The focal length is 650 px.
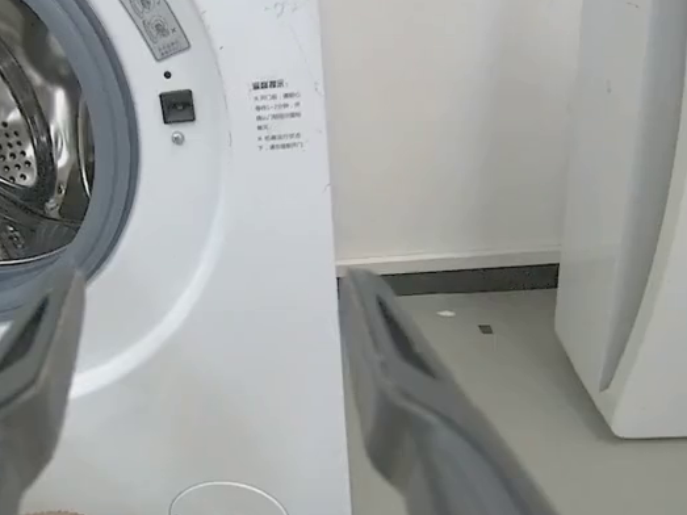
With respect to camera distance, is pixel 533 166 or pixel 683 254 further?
pixel 533 166

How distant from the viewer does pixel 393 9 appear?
0.861m

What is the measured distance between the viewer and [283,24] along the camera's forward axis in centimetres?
38.3

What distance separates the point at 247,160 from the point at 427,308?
2.206 ft

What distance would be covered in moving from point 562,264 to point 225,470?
0.521 metres

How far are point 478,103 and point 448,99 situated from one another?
0.040m

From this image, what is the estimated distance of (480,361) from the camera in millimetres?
936

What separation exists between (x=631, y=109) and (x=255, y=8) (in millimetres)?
409

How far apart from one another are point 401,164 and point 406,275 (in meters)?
0.178

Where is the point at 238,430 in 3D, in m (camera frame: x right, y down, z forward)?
(-0.087, 0.144, 0.536)

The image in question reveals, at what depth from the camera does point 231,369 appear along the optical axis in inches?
19.88

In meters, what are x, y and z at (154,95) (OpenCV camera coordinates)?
(-0.125, -0.109, 0.416)

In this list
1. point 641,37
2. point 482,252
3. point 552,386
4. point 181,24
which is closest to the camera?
point 181,24

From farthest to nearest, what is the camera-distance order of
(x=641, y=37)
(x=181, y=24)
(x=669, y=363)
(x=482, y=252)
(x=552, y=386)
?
(x=482, y=252), (x=552, y=386), (x=669, y=363), (x=641, y=37), (x=181, y=24)

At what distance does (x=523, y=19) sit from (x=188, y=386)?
0.647 m

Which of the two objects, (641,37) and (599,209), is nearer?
(641,37)

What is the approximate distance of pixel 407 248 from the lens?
1.029 meters

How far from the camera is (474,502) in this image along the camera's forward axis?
7.5 centimetres

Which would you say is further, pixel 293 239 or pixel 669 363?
pixel 669 363

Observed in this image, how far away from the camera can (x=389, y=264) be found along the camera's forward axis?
1.027 m

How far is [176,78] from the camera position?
41.1 centimetres

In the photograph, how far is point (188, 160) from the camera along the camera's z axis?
0.439m

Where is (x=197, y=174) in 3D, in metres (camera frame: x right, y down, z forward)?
(-0.101, -0.059, 0.444)
